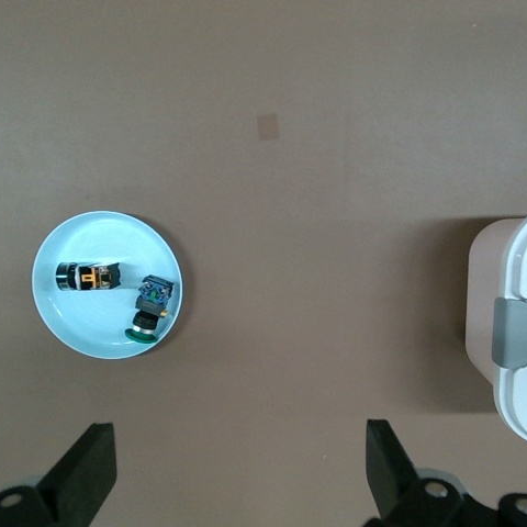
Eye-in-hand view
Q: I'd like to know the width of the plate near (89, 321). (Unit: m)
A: 0.185 metres
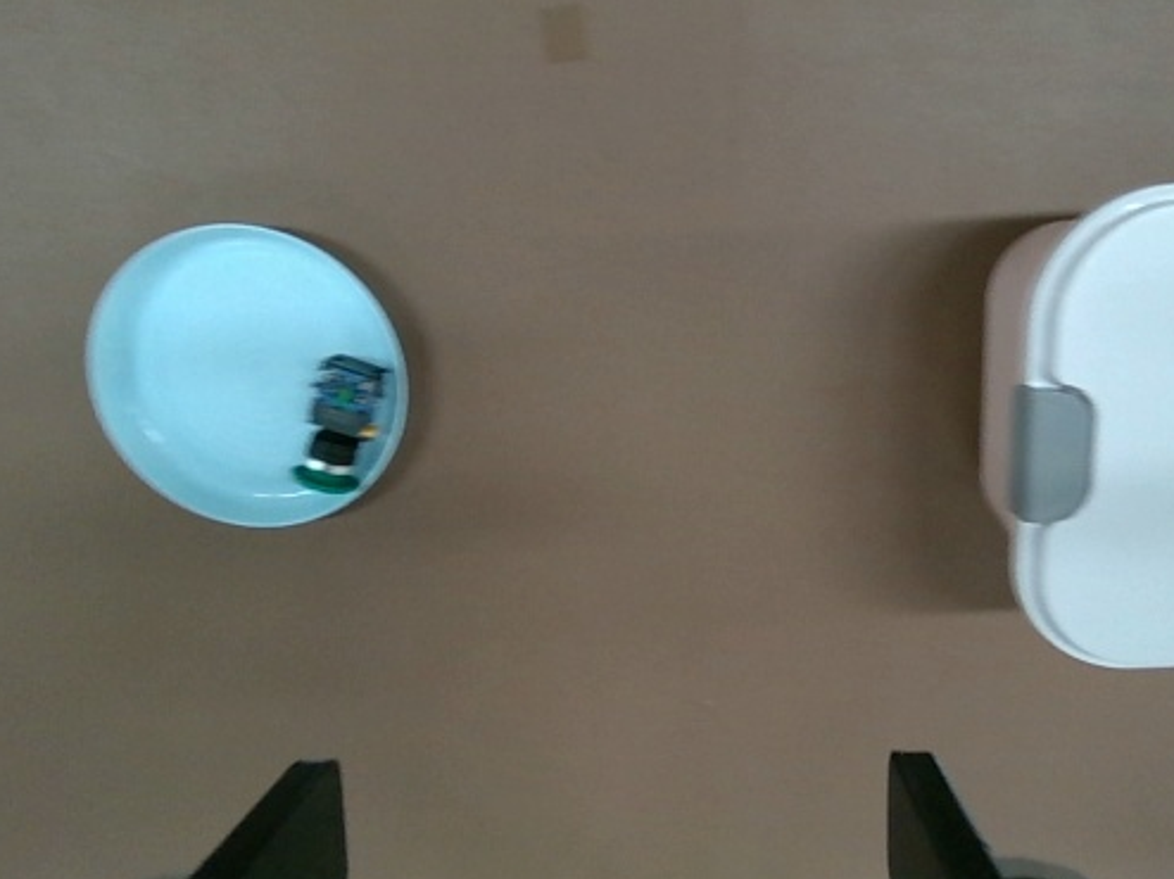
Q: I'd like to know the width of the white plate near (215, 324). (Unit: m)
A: 0.191 metres
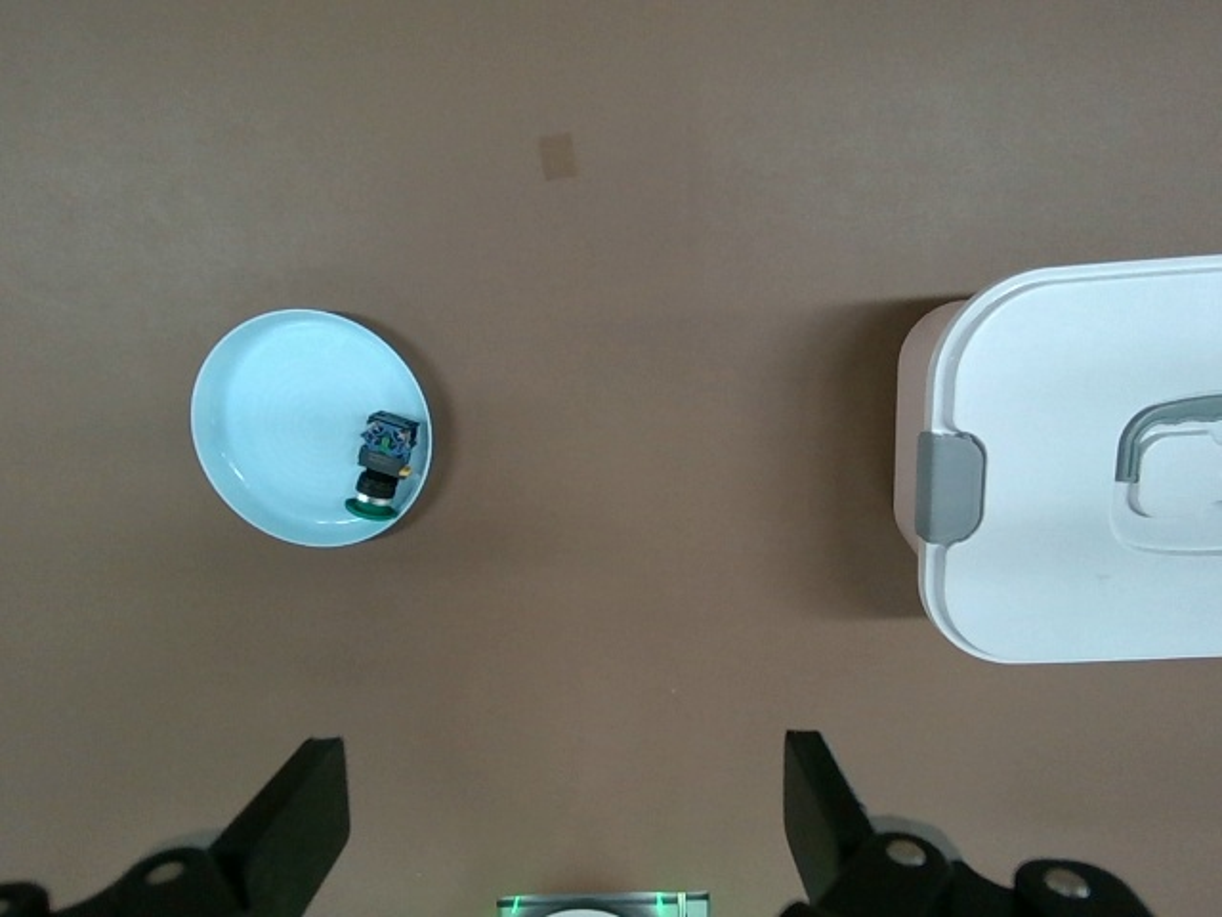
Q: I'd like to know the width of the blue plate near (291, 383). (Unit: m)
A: 0.185 metres
